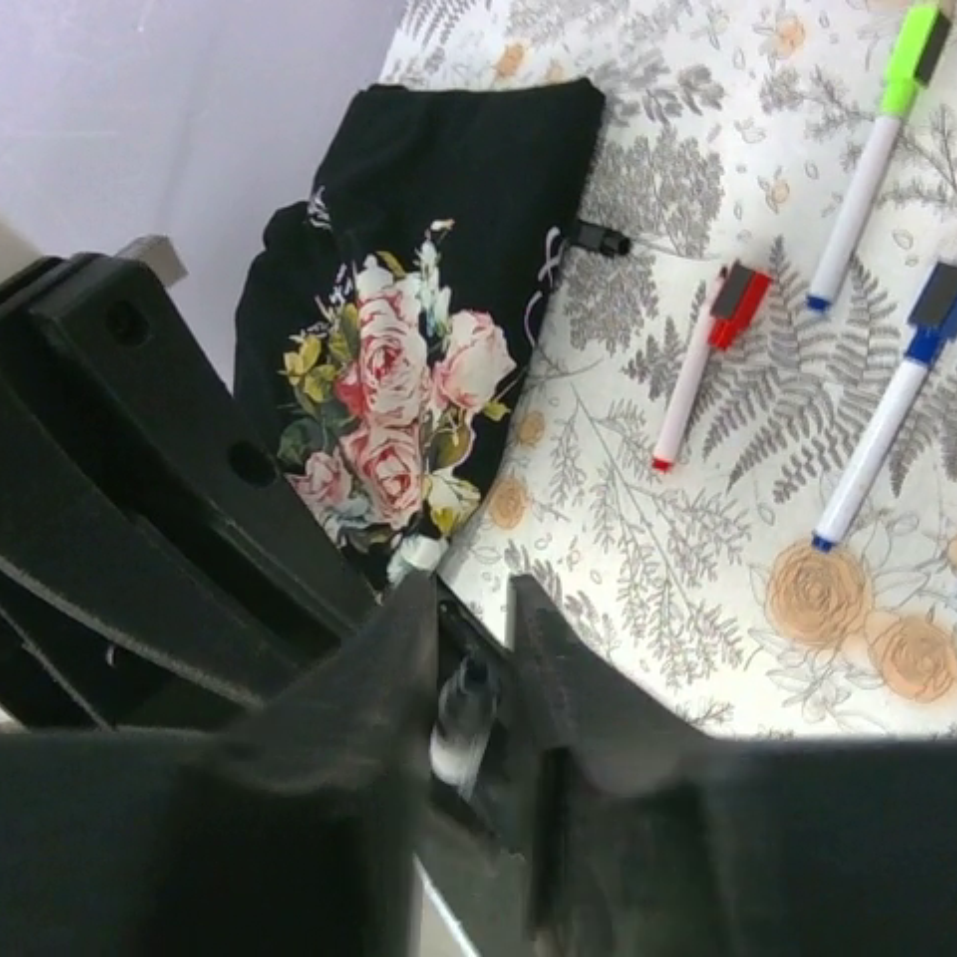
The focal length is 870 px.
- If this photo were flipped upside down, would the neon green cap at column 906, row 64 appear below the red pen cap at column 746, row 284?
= yes
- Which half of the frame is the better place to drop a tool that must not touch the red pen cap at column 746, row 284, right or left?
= left
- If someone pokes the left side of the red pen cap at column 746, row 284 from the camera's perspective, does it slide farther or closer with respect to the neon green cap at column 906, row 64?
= closer
